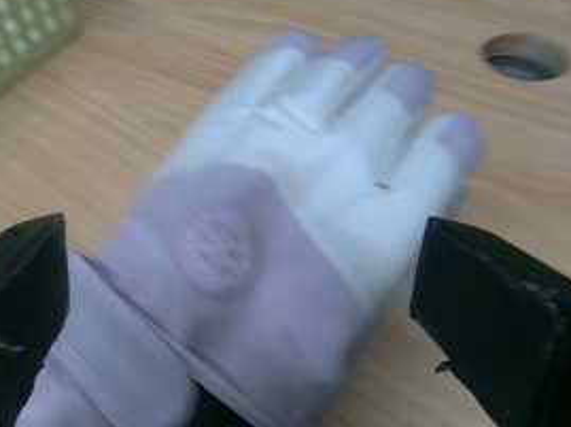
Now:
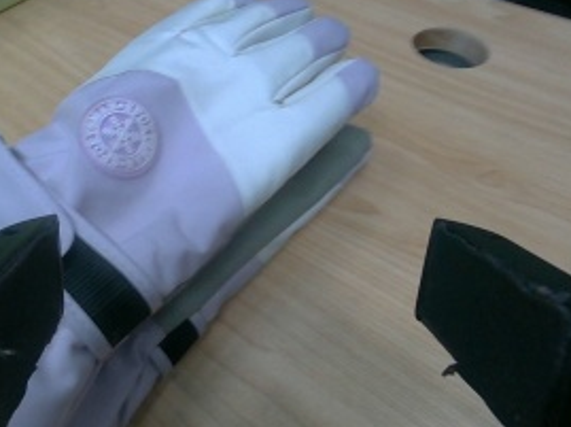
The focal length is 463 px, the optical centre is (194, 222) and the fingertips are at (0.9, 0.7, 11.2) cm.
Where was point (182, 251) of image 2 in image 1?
[307, 382]
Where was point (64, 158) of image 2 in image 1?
[161, 280]
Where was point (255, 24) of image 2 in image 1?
[337, 88]
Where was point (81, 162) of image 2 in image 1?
[183, 288]
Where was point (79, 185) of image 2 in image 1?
[186, 318]
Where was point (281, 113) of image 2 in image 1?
[386, 198]
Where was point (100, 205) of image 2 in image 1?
[209, 334]
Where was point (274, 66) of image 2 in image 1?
[369, 140]
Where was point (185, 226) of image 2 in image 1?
[304, 349]
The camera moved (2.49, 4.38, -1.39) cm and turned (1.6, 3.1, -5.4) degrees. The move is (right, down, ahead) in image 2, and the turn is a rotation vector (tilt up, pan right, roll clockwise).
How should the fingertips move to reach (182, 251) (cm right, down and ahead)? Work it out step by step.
Same point in image 1: (307, 382)
Lens distortion: small
Corrected for the turn = (307, 382) rotated by (-1.6, -3.1, 5.4) degrees = (266, 404)
Parallax in y = 404 - 251 = 153 px
Pixels from centre = 404 - 222 = 182 px
Depth = (focal length * move down - pixels from centre * move ahead) / parallax = (463 * 4.38 - 182 * (-1.39)) / 153 = (2027.94 - (-252.98)) / 153 = 2280.92 / 153 = 14.9 cm
Right of the camera = (x - centre x) * depth / focal length = (182 - 194) * 14.9 / 463 = -0.4 cm
Down from the camera = (y - centre y) * depth / focal length = (251 - 222) * 14.9 / 463 = 0.9 cm
Offset = (right, down, depth) - fingertips = (-0.4, 0.9, 14.9) - (0.9, 0.7, 11.2) = (-1.3, 0.2, 3.7) cm
Would the fingertips close on that exact spot? no
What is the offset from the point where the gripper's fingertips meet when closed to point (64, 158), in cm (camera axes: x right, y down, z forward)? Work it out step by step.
Same point in image 1: (161, 280)
Lens distortion: small
Corrected for the turn = (161, 280) rotated by (-1.6, -3.1, 5.4) degrees = (130, 289)
Parallax in y = 289 - 158 = 131 px
Pixels from centre = 289 - 222 = 67 px
Depth = (focal length * move down - pixels from centre * move ahead) / parallax = (463 * 4.38 - 67 * (-1.39)) / 131 = (2027.94 - (-93.13)) / 131 = 2121.07 / 131 = 16.2 cm
Right of the camera = (x - centre x) * depth / focal length = (64 - 194) * 16.2 / 463 = -4.5 cm
Down from the camera = (y - centre y) * depth / focal length = (158 - 222) * 16.2 / 463 = -2.2 cm
Offset = (right, down, depth) - fingertips = (-4.5, -2.2, 16.2) - (0.9, 0.7, 11.2) = (-5.4, -2.9, 5.0) cm
Would the fingertips close on that exact spot? no
